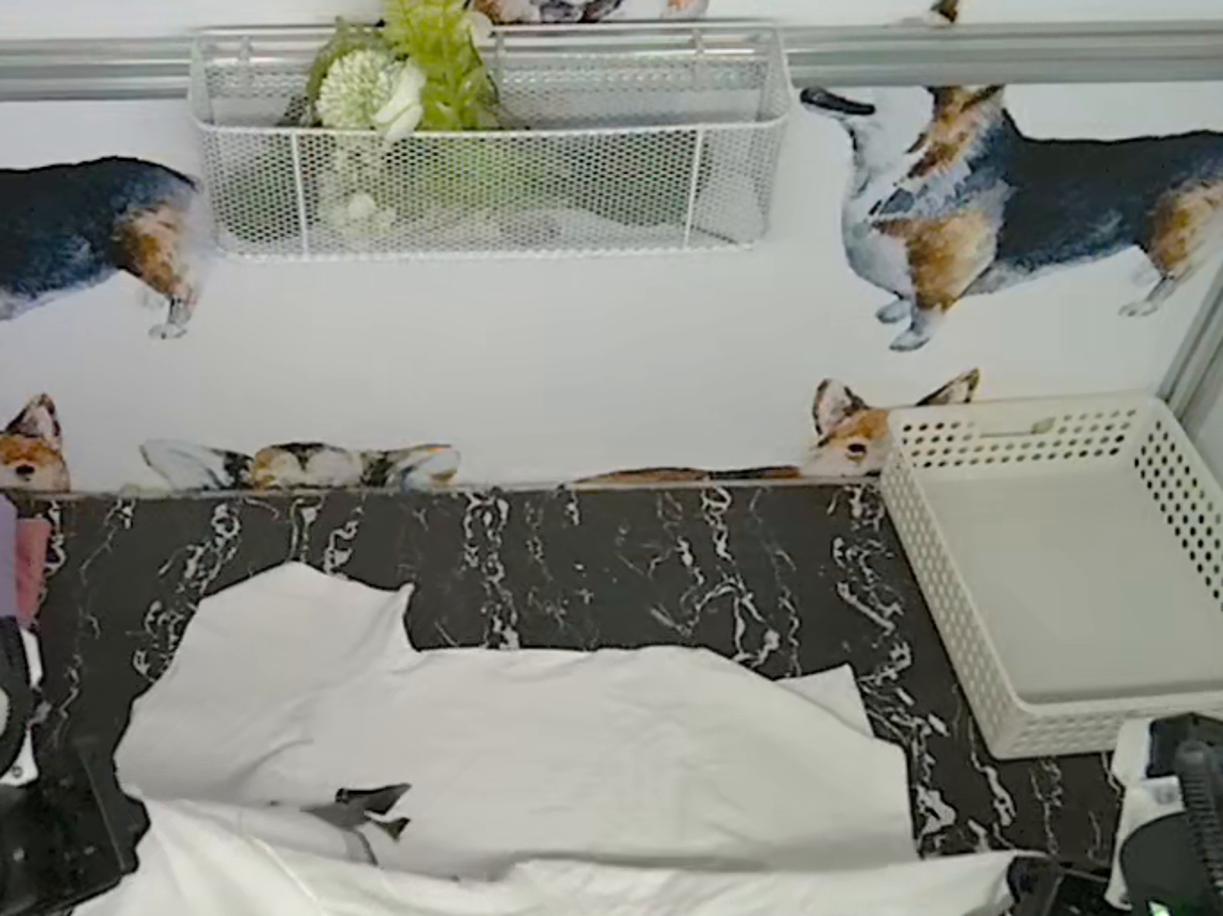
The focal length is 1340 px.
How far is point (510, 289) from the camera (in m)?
1.116
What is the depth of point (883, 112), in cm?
100.7
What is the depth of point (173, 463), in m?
1.258
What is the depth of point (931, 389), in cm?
121.1
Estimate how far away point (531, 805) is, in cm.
104.0
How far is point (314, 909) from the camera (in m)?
0.748
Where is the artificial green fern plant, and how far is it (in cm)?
(415, 67), 83.4 cm
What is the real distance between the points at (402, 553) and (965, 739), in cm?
49.7
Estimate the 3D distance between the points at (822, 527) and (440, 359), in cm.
37.9
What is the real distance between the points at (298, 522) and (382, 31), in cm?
49.2
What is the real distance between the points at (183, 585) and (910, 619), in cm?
63.0
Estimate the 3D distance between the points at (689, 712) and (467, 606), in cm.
21.0
